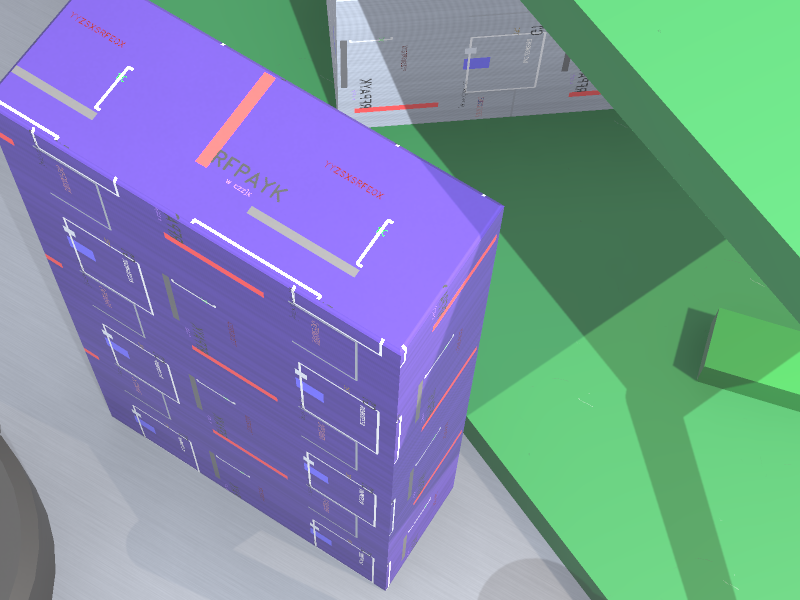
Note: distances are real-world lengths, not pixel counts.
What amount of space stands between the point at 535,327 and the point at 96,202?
191mm

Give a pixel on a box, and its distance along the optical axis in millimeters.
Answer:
[254, 273], 319 millimeters

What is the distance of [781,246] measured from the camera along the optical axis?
10.36 inches

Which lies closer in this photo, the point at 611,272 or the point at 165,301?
the point at 165,301

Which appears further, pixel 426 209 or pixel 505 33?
pixel 505 33

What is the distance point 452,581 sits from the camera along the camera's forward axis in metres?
0.48

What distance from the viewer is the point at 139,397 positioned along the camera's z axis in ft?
1.51

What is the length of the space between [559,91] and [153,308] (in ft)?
0.60

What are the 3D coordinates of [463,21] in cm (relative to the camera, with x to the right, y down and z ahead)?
(1.8, -7.8, 47.2)

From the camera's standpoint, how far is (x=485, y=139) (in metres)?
0.52

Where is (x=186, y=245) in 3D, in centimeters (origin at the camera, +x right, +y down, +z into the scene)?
(-4.1, -1.1, 32.9)

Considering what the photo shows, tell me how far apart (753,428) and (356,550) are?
0.12m

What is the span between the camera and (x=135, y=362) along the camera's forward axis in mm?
430

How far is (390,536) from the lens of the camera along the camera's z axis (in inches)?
16.91

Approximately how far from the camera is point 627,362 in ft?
1.63

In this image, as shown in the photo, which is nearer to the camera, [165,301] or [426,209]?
[426,209]

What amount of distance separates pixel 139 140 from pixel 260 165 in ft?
0.08

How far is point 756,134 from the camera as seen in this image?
26.8 cm
